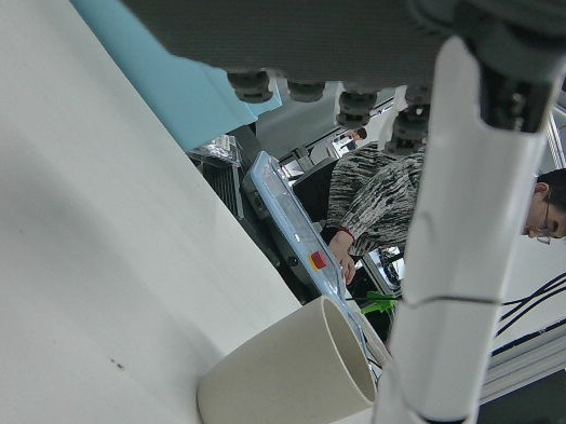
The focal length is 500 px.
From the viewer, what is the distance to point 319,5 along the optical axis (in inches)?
2.96

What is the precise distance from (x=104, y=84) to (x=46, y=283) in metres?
0.244

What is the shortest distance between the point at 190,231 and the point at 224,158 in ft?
1.168

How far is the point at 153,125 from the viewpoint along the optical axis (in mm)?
513

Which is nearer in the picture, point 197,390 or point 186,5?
point 186,5

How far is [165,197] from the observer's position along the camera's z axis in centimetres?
45.4

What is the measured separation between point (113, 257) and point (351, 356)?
0.179m

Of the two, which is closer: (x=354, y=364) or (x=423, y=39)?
(x=423, y=39)

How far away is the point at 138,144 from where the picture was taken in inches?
18.11

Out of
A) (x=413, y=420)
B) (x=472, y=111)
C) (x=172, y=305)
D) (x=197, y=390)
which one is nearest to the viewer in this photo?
(x=472, y=111)

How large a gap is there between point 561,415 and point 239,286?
105.7 cm

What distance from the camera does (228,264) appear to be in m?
0.514

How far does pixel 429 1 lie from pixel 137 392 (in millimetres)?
277

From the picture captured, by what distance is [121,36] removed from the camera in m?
0.492

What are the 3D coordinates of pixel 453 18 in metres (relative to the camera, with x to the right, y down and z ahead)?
(0.025, -0.028, 0.071)

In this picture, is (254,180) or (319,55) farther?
(254,180)

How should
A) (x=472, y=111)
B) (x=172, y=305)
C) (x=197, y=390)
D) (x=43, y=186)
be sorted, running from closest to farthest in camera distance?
(x=472, y=111), (x=43, y=186), (x=197, y=390), (x=172, y=305)

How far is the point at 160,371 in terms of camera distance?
1.045 feet

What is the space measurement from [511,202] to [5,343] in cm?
22.5

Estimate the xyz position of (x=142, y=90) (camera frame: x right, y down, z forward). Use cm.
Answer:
(-14.5, -12.6, 52.2)

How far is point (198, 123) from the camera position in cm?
54.6

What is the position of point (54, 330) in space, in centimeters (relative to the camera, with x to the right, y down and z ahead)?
(-11.4, 5.9, 25.5)

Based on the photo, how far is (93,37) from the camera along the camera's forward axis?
48.5 centimetres
